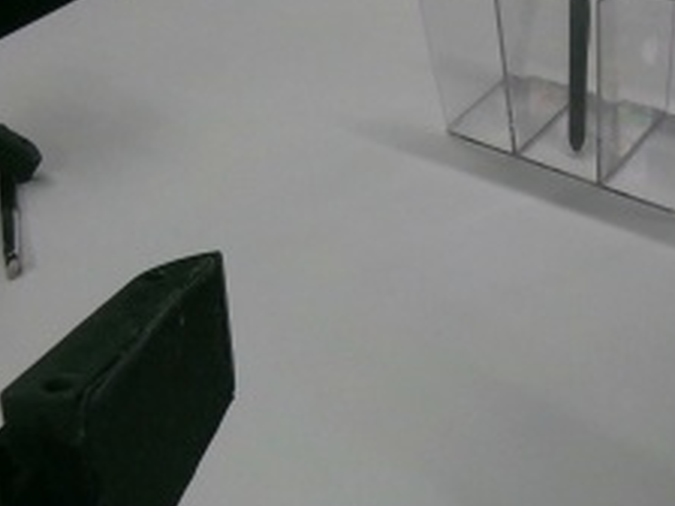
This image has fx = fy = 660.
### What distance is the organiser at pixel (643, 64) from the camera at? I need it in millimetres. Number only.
196

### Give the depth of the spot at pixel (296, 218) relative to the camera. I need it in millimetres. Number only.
289

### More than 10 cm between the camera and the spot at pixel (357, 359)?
Yes.

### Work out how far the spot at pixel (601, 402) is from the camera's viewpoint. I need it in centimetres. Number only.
18.8

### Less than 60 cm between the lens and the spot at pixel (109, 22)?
Yes.

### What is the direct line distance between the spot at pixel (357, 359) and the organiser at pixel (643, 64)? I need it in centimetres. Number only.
13.6

